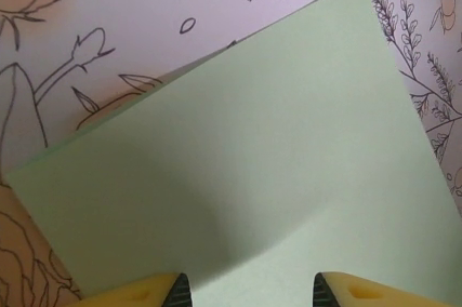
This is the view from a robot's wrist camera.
Operator: Sideways, where's the paper near (264, 173) compared to the fingertips?
Robot: right 0.3 cm
Operator: How much do I need to move up or down, in my own frame, to center the gripper on the paper near (264, 173)?
Robot: up 1.8 cm
Operator: I need the approach-axis distance from the fingertips to the paper near (264, 173).
Robot: 2.0 cm
